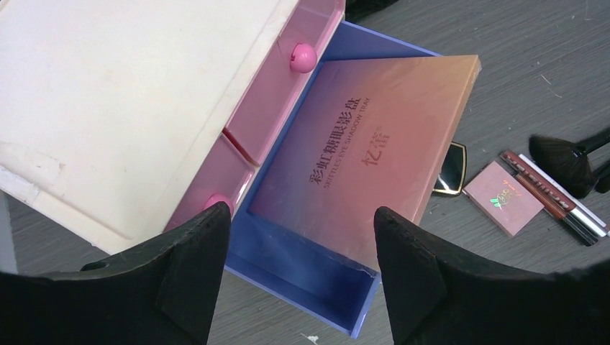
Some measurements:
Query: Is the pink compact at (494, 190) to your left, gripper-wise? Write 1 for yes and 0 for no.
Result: 0
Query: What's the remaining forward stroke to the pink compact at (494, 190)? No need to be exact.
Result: 5 inches forward.
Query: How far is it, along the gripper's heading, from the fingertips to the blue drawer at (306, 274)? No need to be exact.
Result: 1 inch along the approach axis.
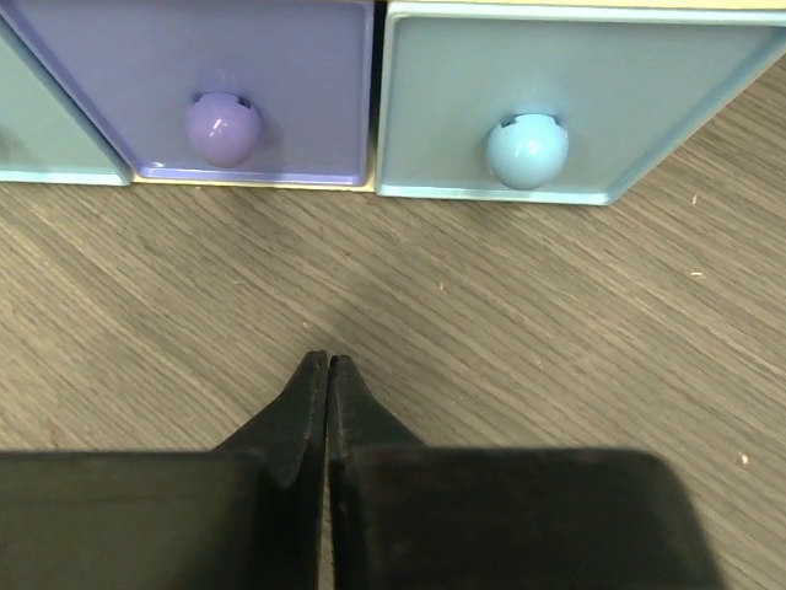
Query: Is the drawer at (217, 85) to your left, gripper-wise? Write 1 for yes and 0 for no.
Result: 1
